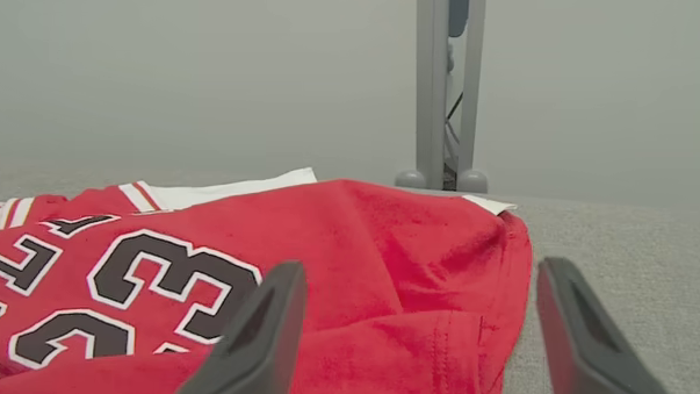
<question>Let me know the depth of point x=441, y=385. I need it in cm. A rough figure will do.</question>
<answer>20</answer>
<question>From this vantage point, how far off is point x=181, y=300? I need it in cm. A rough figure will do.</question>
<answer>27</answer>
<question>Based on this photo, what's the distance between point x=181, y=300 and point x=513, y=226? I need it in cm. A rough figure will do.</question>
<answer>18</answer>
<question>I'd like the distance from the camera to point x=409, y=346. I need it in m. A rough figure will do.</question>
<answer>0.21</answer>
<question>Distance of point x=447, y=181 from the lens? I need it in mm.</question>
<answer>708</answer>
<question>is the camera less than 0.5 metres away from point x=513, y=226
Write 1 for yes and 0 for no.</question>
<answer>1</answer>
